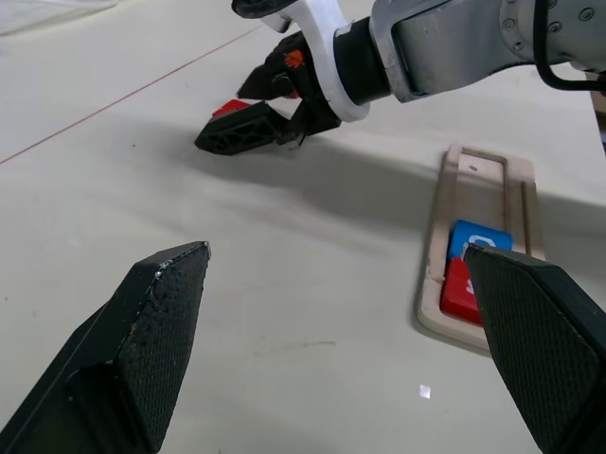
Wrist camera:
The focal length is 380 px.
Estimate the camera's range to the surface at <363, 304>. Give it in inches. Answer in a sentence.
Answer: The estimated depth of the surface at <363, 304> from the camera is 7.1 inches.
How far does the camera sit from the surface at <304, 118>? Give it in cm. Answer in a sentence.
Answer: Along the camera's viewing axis, the surface at <304, 118> is 24.6 centimetres out.
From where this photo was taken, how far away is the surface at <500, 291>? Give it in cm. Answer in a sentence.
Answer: The surface at <500, 291> is at a depth of 8.4 centimetres.
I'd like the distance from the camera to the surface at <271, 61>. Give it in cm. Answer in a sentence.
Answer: Along the camera's viewing axis, the surface at <271, 61> is 24.7 centimetres out.
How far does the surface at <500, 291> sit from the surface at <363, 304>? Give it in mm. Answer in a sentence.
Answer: From the surface at <363, 304> to the surface at <500, 291> it is 101 millimetres.
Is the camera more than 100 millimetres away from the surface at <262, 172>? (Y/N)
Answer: Y
